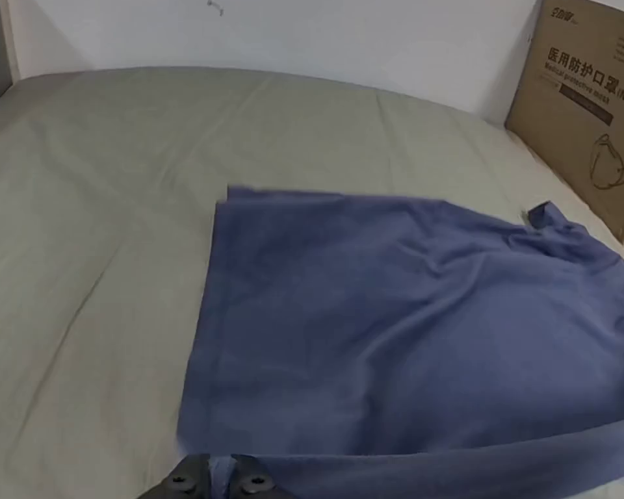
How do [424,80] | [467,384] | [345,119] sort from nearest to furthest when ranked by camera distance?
[467,384]
[345,119]
[424,80]

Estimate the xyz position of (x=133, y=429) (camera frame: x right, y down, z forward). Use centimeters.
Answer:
(-10.5, 11.0, 18.6)

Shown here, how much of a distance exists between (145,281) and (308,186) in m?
0.239

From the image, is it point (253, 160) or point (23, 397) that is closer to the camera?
point (23, 397)

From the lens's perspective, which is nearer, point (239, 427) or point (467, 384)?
point (239, 427)

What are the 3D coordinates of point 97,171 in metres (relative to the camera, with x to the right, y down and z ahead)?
(-0.259, -0.105, 0.397)

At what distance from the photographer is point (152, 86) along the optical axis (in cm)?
71.2

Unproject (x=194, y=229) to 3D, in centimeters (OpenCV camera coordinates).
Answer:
(-11.2, -2.1, 34.3)

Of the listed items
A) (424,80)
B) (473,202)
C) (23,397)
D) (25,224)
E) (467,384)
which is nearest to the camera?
(23,397)

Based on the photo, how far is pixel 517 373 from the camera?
0.905ft

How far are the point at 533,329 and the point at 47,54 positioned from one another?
48.42 inches

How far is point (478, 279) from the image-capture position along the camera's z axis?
35.2cm

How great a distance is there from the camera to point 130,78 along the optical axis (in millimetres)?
764

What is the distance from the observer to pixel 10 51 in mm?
707

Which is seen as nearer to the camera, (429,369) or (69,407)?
(69,407)

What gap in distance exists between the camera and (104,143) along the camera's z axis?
1.511 ft

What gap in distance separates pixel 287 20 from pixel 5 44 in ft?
2.556

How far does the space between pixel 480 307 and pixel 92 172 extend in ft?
1.494

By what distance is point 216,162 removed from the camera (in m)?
0.456

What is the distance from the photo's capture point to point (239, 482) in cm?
7.9

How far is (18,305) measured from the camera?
0.228 meters

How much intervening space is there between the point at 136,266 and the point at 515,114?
4.026ft

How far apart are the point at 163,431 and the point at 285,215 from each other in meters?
0.239
